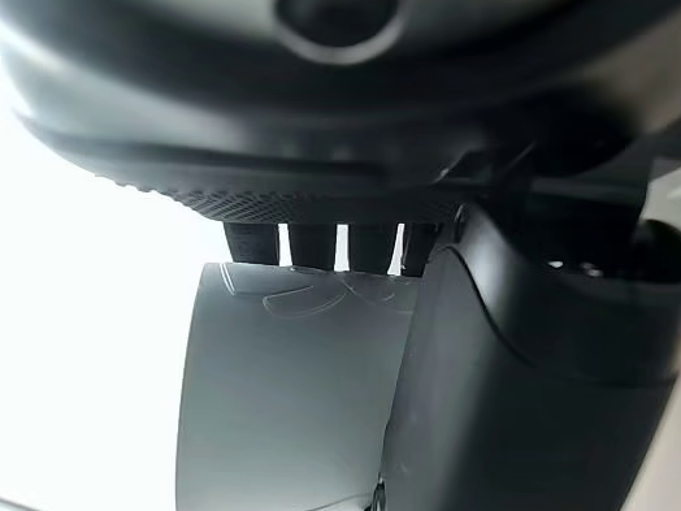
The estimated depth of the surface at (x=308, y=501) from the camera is 10.0 centimetres.
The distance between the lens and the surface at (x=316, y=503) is 10.0 centimetres.
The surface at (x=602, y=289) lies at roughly 5.6 centimetres from the camera.
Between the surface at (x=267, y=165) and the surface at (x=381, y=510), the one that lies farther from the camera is the surface at (x=381, y=510).
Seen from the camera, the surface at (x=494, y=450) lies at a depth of 6.7 centimetres.
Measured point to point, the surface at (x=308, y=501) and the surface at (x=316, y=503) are 0.2 centimetres apart.
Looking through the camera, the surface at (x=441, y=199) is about 7.8 centimetres away.
